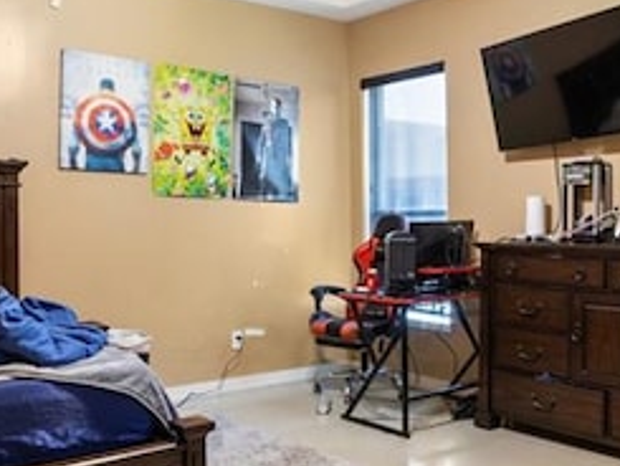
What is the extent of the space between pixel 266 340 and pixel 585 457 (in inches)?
94.5

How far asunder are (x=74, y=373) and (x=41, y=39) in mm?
2671

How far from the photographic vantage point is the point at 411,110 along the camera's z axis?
5387 mm

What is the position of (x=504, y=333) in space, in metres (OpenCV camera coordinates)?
(1.09, 0.56, 4.04)

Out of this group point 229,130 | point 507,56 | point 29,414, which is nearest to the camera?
point 29,414

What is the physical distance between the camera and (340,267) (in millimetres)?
5740

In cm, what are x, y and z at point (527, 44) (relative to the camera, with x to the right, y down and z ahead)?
(125, -109, 418)

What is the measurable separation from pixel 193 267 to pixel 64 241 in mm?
894

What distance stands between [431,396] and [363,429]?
0.51m

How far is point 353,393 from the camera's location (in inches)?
177

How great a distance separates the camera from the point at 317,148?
220 inches

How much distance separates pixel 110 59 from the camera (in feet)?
14.9

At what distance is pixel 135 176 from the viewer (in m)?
4.69

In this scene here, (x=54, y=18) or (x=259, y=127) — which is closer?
(x=54, y=18)

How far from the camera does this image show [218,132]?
16.6ft

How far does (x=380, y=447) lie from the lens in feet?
12.4

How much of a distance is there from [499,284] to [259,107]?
2212 millimetres

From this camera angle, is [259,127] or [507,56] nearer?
[507,56]

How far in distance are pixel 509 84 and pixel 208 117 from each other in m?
2.01

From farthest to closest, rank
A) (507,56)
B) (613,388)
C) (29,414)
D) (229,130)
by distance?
(229,130) → (507,56) → (613,388) → (29,414)

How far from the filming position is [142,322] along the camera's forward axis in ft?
15.4

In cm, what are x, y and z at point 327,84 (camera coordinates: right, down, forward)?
(14, -115, 566)

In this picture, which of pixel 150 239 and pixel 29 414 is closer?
pixel 29 414
